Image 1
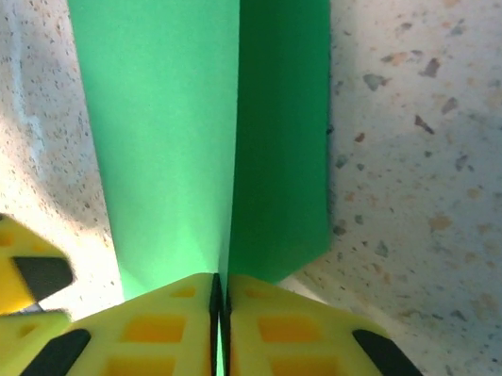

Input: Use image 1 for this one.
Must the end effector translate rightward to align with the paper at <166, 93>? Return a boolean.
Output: False
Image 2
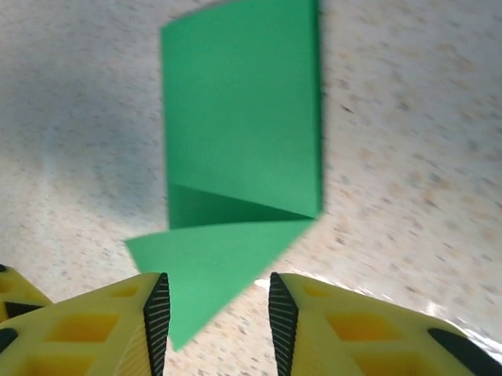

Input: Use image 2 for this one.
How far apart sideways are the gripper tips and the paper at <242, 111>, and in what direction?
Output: 0.5 in right
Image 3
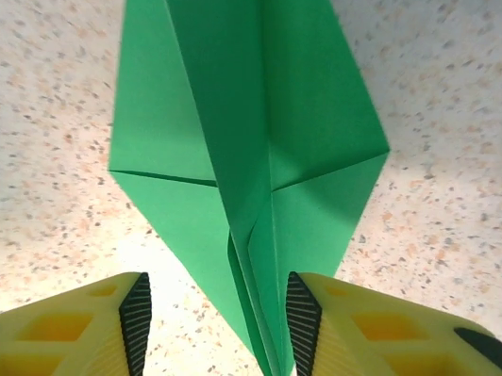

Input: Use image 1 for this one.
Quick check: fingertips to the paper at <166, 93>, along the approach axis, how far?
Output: 1.4 in
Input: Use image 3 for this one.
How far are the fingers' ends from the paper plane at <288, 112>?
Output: 2.8 in
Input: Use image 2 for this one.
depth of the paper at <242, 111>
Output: 7.1 in
